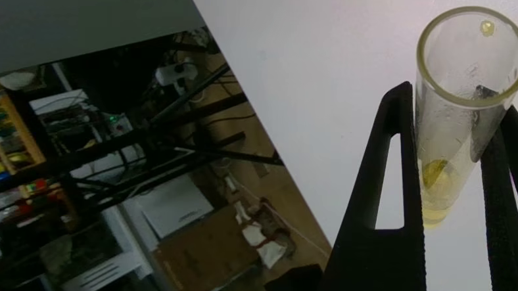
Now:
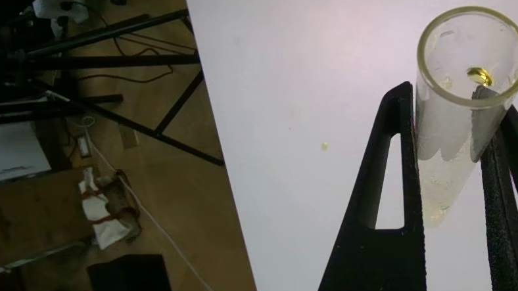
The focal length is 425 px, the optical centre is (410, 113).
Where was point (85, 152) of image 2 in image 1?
[233, 188]
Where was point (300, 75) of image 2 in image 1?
[330, 73]
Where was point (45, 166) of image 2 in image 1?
[209, 207]
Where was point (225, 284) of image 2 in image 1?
hidden
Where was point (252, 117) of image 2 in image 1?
[303, 133]
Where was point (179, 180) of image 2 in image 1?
hidden
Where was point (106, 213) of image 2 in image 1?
[263, 237]
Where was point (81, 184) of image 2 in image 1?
[237, 217]
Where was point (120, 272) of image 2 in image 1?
[289, 286]
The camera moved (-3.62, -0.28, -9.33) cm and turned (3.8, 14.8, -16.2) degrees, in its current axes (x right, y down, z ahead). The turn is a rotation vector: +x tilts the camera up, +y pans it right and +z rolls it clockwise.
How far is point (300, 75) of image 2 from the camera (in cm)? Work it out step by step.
Match in image 1: (330, 73)
Lens distortion: small
With the camera's turn undone = (330, 73) rotated by (-3.8, -14.8, 16.2) degrees = (222, 60)
Shift in x = 222 - 300 = -78 px
Pixels from centre = 222 - 410 = -188 px
Depth = (focal length × move right - pixels from centre × move ahead) / shift = (425 × (-3.62) - (-188) × (-9.33)) / (-78) = (-1538.5 - 1754.04) / (-78) = -3292.54 / (-78) = 42.2 cm
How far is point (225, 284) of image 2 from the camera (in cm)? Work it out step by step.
Match in image 1: hidden, so can't triangulate
Estimated depth ≈ 181.7 cm
